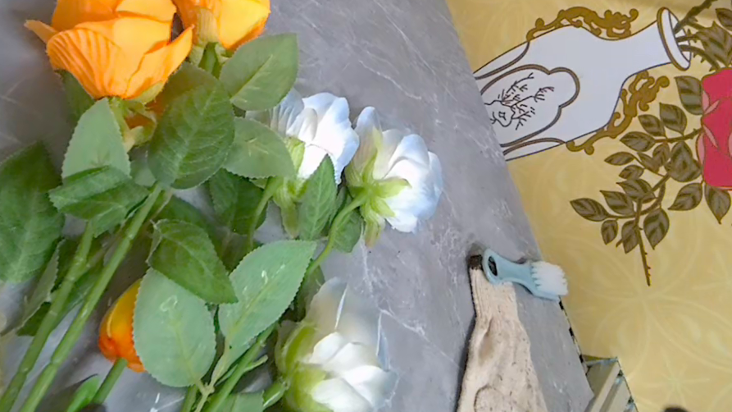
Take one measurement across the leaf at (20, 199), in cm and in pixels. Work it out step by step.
True size ≈ 5.5 cm
Opposite edges: (20, 150), (20, 282)
Size in pixels = 282 - 150 = 132 px
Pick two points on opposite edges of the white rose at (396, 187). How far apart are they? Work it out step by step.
True size ≈ 7.4 cm
Opposite edges: (384, 129), (406, 231)
Size in pixels = sqrt((406 - 384)^2 + (231 - 129)^2) = 104 px
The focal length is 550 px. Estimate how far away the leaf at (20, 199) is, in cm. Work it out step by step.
Depth = focal length * true size / size in pixels = 550 * 5.5 / 132 = 22.9 cm
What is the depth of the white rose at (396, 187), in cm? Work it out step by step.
Depth = focal length * true size / size in pixels = 550 * 7.4 / 104 = 39.1 cm
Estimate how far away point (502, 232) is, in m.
0.57
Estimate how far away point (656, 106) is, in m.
0.61
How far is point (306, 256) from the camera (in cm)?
29.7
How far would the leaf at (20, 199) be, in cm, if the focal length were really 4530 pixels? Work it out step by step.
Depth = focal length * true size / size in pixels = 4530 * 5.5 / 132 = 188.8 cm
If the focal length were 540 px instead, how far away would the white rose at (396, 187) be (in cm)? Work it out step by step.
Depth = focal length * true size / size in pixels = 540 * 7.4 / 104 = 38.4 cm
